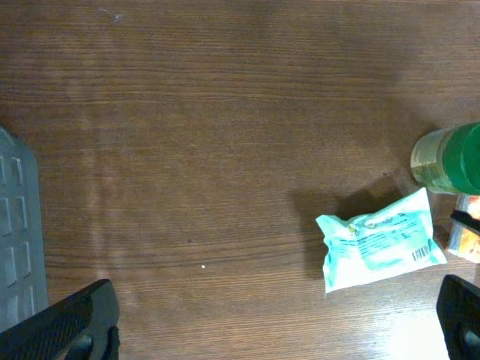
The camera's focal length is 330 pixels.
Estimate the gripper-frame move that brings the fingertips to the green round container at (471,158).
6.3in to the right, 1.2in down, 7.1in forward

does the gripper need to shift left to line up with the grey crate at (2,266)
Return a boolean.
true

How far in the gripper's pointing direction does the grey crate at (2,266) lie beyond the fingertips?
approximately 4.3in

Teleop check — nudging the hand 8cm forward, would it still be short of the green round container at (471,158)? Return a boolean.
true

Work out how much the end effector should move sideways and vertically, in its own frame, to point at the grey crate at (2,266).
7.9in to the left, 3.4in down

